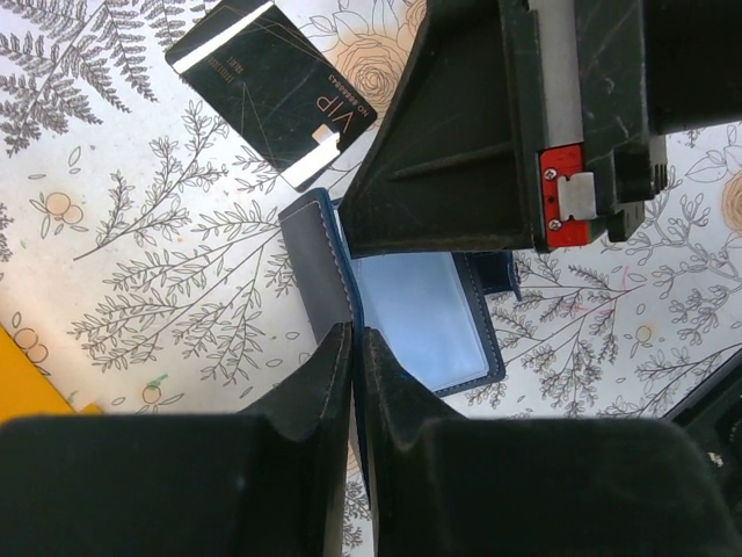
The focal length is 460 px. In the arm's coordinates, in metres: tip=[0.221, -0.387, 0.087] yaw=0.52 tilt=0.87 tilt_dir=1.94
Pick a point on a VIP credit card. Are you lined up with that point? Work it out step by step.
VIP credit card: at (246, 58)
Going straight down, the gripper lands at: (356, 337)
Gap right in the image ≈ -0.042 m
Gap up in the image ≈ 0.118 m
Image right, in the arm's axes = (cos(yaw), sin(yaw)) = (cos(0.52), sin(0.52)) = (0.868, 0.497)
Image up, in the arm's axes = (-sin(yaw), cos(yaw)) = (-0.497, 0.868)
Move = gap right × image right + gap up × image up = -0.042 × (0.868, 0.497) + 0.118 × (-0.497, 0.868) = (-0.095, 0.082) m
Target = tip + move = (0.221, -0.387) + (-0.095, 0.082) = (0.126, -0.305) m
Distance to move = √((-0.095)² + 0.082²) = 0.125 m
Lined up (within 0.02 m)? 0.125 ≥ 0.02, so no
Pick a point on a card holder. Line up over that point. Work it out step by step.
Card holder: at (423, 301)
Going straight down, the gripper lands at: (356, 337)
Gap right in the image ≈ 0.039 m
Gap up in the image ≈ 0.009 m
Image right, in the arm's axes = (cos(yaw), sin(yaw)) = (cos(0.52), sin(0.52)) = (0.868, 0.497)
Image up, in the arm's axes = (-sin(yaw), cos(yaw)) = (-0.497, 0.868)
Move = gap right × image right + gap up × image up = 0.039 × (0.868, 0.497) + 0.009 × (-0.497, 0.868) = (0.029, 0.027) m
Target = tip + move = (0.221, -0.387) + (0.029, 0.027) = (0.250, -0.360) m
Distance to move = √(0.029² + 0.027²) = 0.040 m
Lined up before moving (within 0.02 m)? 0.040 ≥ 0.02, so no
